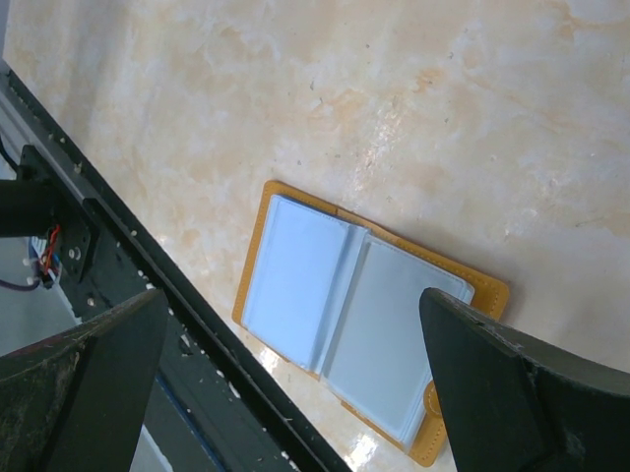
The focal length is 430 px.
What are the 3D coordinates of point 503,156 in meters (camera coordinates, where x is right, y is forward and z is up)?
(0.085, 0.193, 0.036)

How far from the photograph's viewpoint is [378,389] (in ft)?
0.732

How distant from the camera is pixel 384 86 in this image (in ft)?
0.742

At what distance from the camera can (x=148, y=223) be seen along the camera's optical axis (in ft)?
1.209

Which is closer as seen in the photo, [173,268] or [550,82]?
[550,82]

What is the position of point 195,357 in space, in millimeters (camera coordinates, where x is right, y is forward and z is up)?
(-96, 337, -97)

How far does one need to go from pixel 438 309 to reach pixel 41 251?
531 mm

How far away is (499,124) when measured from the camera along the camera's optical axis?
0.633 feet

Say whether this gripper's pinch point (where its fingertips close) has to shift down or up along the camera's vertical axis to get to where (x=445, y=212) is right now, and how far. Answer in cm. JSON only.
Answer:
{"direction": "up", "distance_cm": 3.3}

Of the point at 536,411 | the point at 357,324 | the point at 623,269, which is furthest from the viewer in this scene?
the point at 357,324

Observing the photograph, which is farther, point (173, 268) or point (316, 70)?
point (173, 268)

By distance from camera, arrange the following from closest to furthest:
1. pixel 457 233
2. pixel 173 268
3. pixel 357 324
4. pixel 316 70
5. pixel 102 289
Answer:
pixel 457 233
pixel 357 324
pixel 316 70
pixel 173 268
pixel 102 289

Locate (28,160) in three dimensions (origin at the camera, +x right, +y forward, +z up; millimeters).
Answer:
(-345, 498, 90)

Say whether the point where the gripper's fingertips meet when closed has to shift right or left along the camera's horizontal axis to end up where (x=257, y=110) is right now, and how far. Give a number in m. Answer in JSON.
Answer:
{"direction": "left", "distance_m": 0.031}

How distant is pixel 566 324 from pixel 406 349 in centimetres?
7.1

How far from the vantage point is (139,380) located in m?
0.120

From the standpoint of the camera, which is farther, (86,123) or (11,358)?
(86,123)

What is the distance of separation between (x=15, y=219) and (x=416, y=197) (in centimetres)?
41.3

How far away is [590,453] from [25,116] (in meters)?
0.652

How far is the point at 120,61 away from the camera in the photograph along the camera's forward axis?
38.1 cm

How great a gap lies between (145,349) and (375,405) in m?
0.142

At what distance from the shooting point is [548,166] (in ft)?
0.598

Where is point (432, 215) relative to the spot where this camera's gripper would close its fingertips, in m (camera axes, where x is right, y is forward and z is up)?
(0.066, 0.066, 0.032)

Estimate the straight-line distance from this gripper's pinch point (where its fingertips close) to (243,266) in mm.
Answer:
156

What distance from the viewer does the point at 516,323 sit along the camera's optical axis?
0.633 feet

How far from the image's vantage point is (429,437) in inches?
8.21

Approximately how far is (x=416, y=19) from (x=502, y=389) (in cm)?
18.8
